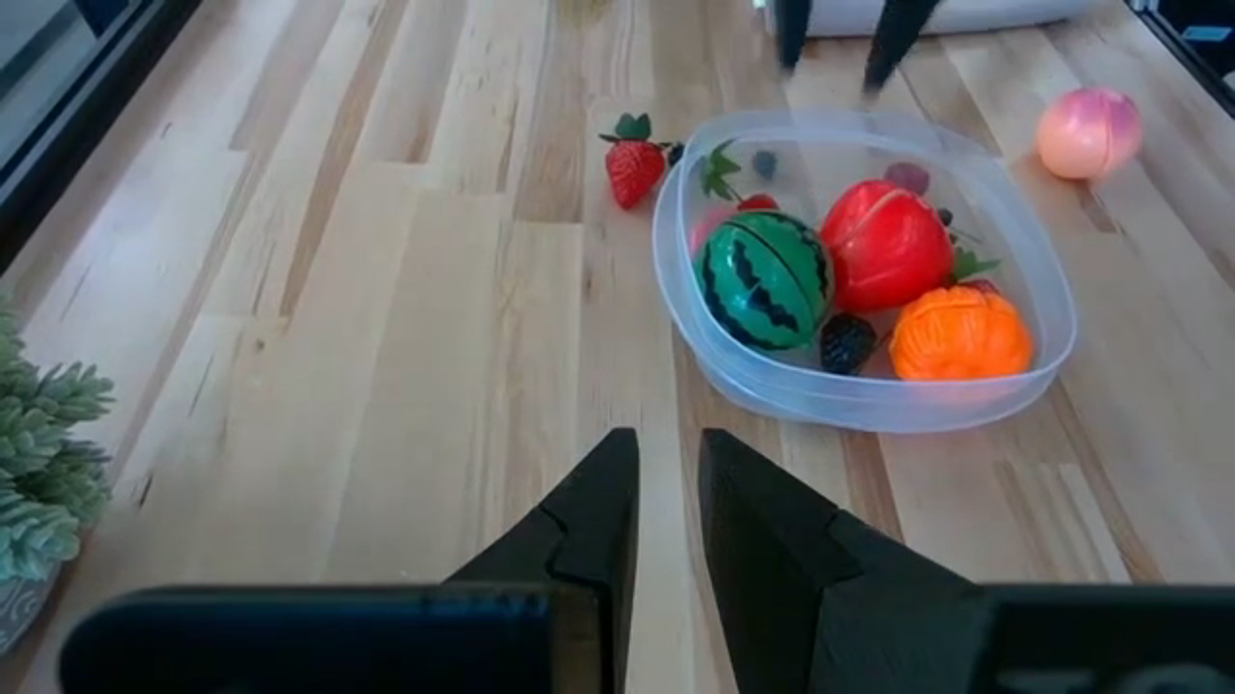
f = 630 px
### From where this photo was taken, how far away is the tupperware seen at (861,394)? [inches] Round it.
approx. 10 in

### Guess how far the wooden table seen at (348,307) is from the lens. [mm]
approx. 295 mm

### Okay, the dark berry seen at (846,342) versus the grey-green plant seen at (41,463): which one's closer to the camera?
the grey-green plant

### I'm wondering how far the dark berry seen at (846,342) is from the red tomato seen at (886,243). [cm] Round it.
approx. 4 cm

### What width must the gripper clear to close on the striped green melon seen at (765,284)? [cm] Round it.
approx. 5 cm

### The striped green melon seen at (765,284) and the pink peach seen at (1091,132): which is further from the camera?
the pink peach

